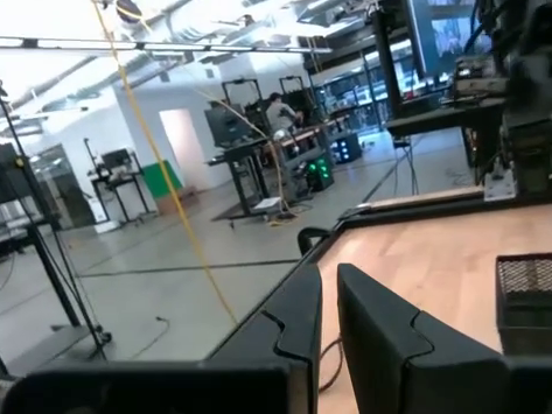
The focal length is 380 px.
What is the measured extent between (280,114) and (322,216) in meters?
1.730

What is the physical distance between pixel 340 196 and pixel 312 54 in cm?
241.0

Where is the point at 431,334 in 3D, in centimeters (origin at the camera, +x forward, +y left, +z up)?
(6.3, -2.6, -2.2)

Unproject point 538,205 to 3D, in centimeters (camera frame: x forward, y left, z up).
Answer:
(62.4, -44.8, 0.2)

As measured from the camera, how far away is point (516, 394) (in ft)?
0.111

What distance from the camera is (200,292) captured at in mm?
3103

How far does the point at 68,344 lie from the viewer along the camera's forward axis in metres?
2.638

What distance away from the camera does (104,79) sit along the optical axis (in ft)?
19.393

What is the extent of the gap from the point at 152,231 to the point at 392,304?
6196 mm

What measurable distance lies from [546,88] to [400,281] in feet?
0.970

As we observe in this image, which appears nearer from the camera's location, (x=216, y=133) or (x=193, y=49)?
(x=216, y=133)

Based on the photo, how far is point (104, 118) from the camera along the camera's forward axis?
6056 mm

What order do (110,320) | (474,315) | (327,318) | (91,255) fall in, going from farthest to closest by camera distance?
1. (91,255)
2. (110,320)
3. (327,318)
4. (474,315)

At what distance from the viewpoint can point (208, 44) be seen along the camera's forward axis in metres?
5.613

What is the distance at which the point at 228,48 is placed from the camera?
5.691 meters

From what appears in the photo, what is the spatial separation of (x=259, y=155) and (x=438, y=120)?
12.543 feet

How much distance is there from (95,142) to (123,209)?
113.5 cm

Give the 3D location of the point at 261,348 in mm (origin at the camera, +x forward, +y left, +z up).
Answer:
(60, 2, -23)

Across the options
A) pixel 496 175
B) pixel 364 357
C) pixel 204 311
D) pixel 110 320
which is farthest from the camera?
pixel 110 320

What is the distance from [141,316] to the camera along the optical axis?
9.817ft

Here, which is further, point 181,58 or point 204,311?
point 181,58

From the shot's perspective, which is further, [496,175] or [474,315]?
[496,175]

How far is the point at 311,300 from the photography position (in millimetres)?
79
